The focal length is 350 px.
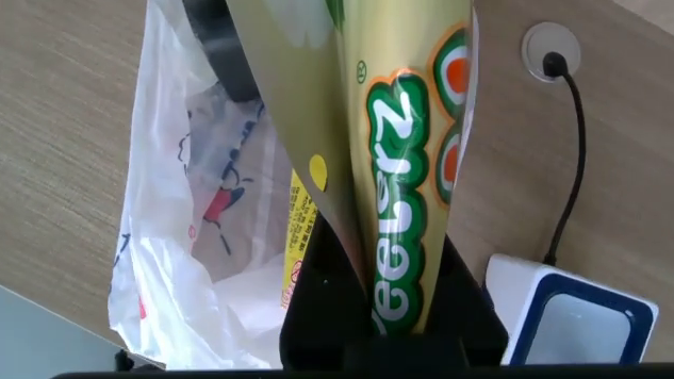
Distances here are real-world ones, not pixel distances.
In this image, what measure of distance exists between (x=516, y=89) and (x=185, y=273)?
320mm

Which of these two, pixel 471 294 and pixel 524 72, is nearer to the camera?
pixel 471 294

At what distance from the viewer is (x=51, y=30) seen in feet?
0.953

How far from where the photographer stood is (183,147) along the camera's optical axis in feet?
0.699

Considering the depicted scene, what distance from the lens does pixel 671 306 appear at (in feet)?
1.039

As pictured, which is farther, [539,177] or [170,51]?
[539,177]

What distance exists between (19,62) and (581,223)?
20.13 inches

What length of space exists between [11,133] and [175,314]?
0.241m

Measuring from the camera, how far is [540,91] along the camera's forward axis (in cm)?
32.8

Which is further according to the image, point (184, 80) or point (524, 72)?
point (524, 72)

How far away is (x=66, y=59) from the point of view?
0.950 feet

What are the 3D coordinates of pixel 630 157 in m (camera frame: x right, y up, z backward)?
(0.282, 0.031, -0.330)

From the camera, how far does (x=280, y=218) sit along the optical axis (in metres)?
0.286

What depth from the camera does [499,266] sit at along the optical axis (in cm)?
26.5

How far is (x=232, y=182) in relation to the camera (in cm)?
28.5

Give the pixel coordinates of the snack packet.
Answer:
(407,158)

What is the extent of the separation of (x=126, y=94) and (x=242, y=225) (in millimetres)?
150

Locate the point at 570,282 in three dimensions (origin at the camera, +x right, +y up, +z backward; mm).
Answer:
(154, -62, -228)
